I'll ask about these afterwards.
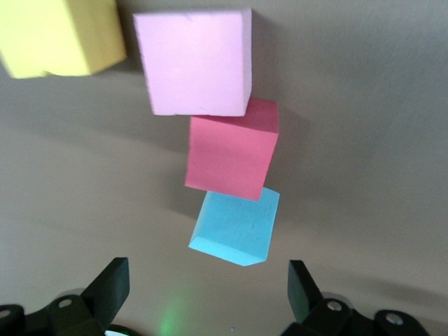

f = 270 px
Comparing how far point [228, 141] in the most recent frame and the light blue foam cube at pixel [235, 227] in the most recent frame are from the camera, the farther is the light blue foam cube at pixel [235, 227] in the most recent frame.
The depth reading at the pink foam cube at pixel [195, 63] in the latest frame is 161 millimetres.
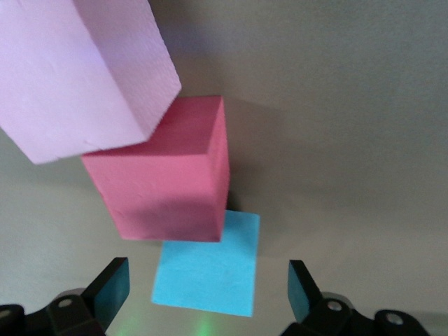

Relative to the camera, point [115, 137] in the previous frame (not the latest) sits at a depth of 268 millimetres.
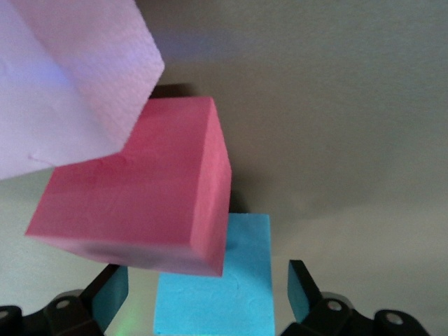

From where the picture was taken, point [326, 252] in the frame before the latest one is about 243 millimetres away.
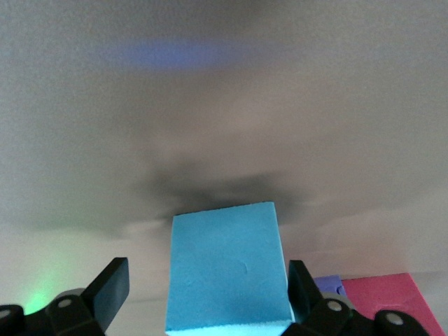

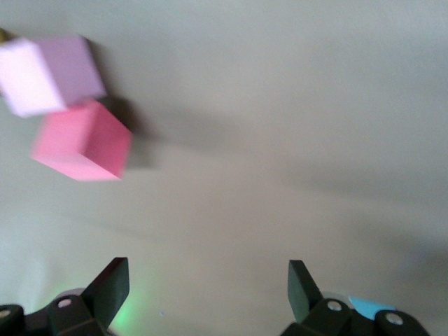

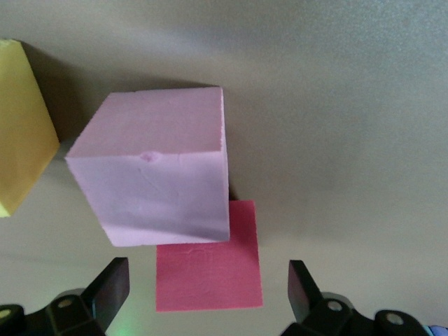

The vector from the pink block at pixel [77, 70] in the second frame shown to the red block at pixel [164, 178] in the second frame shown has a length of 54 millimetres.
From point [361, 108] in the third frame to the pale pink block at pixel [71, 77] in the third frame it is 123 millimetres.
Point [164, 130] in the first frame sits 257 millimetres from the camera.
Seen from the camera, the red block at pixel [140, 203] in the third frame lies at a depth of 85 millimetres.
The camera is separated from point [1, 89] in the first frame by 255 millimetres.
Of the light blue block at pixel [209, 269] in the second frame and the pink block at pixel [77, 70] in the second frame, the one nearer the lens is the pink block.
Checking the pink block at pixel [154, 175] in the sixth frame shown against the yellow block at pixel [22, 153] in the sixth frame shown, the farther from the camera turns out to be the yellow block.
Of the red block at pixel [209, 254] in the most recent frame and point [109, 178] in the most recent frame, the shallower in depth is point [109, 178] in the most recent frame.
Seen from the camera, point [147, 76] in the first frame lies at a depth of 169 millimetres.
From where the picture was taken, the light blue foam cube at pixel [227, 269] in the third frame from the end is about 129 millimetres away.
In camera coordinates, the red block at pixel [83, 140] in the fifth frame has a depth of 255 millimetres.
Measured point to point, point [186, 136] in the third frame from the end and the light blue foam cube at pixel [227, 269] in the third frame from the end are 65 millimetres apart.
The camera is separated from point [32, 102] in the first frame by 258 millimetres.
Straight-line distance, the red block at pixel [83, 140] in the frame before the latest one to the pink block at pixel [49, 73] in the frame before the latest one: 63 millimetres.
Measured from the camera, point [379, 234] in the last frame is 249 millimetres away.
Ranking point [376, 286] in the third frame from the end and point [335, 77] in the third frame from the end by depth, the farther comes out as point [376, 286] in the third frame from the end.
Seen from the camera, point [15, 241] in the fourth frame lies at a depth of 177 millimetres.
